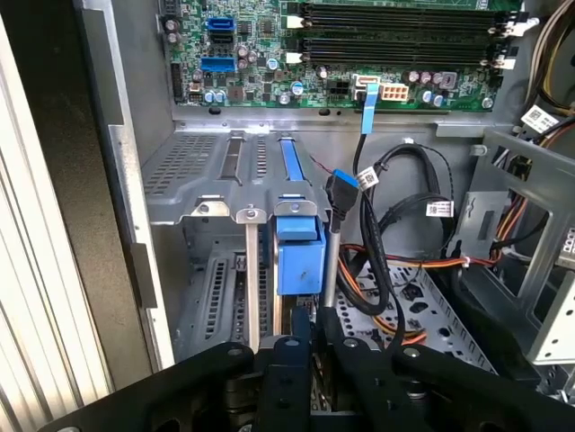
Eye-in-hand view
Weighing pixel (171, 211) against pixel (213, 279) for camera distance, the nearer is pixel (171, 211).
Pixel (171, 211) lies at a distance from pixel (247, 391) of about 3.2 inches.
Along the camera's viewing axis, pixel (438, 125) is 11.4 inches out.
